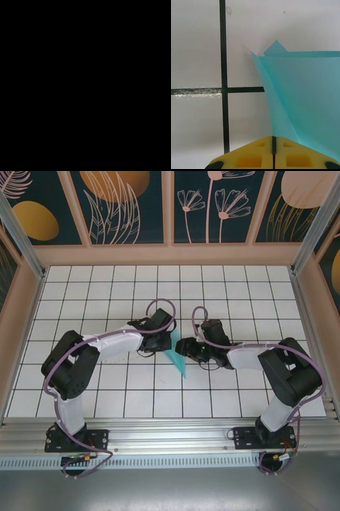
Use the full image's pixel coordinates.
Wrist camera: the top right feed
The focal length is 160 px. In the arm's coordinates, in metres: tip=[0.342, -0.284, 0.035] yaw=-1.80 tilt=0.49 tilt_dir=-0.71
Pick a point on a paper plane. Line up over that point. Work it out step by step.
Paper plane: pixel (333, 110)
Spot straight below the gripper: (265, 130)
Offset right in the image ≈ 0.049 m
Offset up in the image ≈ 0.015 m
Image right, in the arm's axes = (cos(yaw), sin(yaw)) = (cos(-1.80), sin(-1.80)) = (-0.227, -0.974)
Image up, in the arm's axes = (-sin(yaw), cos(yaw)) = (0.974, -0.227)
Move = offset right * image right + offset up * image up = 0.049 * (-0.227, -0.974) + 0.015 * (0.974, -0.227) = (0.003, -0.051) m
New position = tip + move = (0.342, -0.284) + (0.003, -0.051) = (0.345, -0.335) m
Distance to move = sqrt(0.003^2 + (-0.051)^2) = 0.051 m
Lined up before the move (within 0.02 m)? 0.051 >= 0.02, so no
